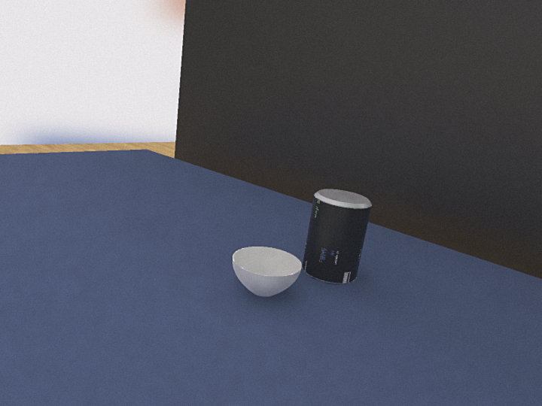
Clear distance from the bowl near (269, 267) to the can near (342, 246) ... 4cm
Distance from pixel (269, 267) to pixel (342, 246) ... 9cm
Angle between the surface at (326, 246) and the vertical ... 0°
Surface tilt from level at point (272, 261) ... 63°
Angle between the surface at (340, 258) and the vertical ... 0°
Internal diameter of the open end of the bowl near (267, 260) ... 8cm
